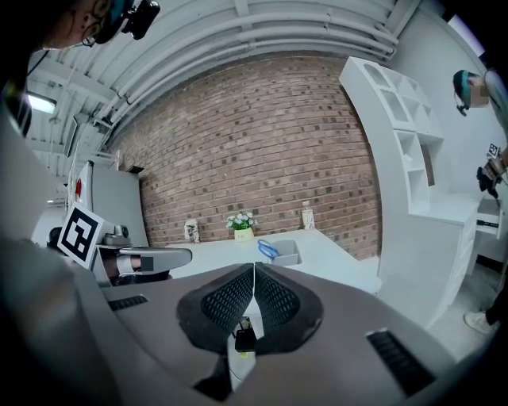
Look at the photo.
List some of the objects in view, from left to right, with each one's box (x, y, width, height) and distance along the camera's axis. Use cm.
- white flower pot: [234, 228, 20, 14], 73.2 cm
- blue scissors: [258, 239, 22, 20], 34.2 cm
- gray plastic bin: [271, 240, 31, 26], 32.5 cm

